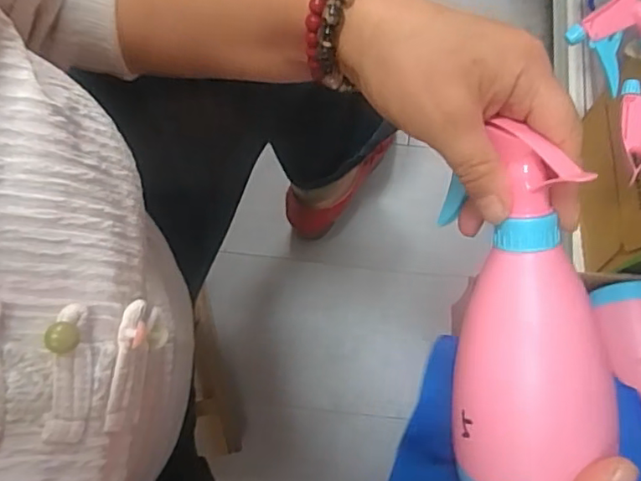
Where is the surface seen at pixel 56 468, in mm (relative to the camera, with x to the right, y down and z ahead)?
(-96, 84, 221)

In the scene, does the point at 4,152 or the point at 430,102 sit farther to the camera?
the point at 430,102

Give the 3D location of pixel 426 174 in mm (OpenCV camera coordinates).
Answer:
(163, -99, 852)

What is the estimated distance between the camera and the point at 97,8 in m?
0.31

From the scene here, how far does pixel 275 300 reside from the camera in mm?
809

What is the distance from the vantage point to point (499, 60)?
24.2cm

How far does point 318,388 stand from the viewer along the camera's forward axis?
0.76 meters

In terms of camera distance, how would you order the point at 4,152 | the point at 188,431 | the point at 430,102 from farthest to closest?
the point at 188,431
the point at 430,102
the point at 4,152

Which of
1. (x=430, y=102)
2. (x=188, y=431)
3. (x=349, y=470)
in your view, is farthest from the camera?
(x=349, y=470)

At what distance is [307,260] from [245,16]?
0.55 meters

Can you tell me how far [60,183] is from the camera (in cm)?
23.4

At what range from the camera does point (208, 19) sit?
296 mm

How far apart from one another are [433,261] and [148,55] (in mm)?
536

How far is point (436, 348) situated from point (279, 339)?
1.508 ft

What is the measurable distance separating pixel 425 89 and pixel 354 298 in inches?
22.31

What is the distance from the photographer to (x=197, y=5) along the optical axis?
0.30 m

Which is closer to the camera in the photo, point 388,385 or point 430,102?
point 430,102

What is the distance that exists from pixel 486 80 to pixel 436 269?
552 mm

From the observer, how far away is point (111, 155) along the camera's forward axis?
267 mm

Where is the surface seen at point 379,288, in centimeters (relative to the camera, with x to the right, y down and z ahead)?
(8.3, 6.7, 78.8)

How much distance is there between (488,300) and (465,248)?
505 millimetres

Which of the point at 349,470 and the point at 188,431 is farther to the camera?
the point at 349,470

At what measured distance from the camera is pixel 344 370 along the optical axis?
0.76 metres
